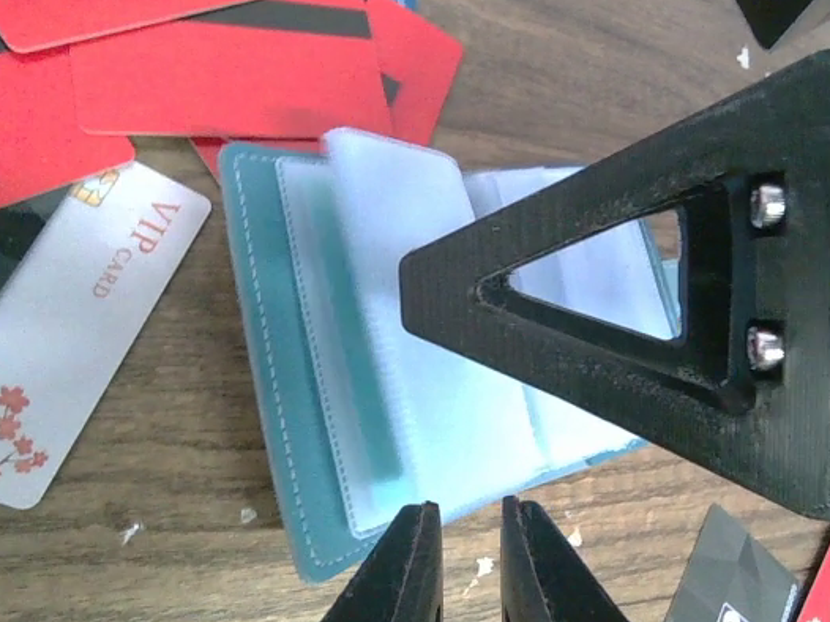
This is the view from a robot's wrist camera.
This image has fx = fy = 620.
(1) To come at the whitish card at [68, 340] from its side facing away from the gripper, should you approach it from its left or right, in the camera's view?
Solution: left
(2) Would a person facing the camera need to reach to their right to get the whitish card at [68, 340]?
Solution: yes
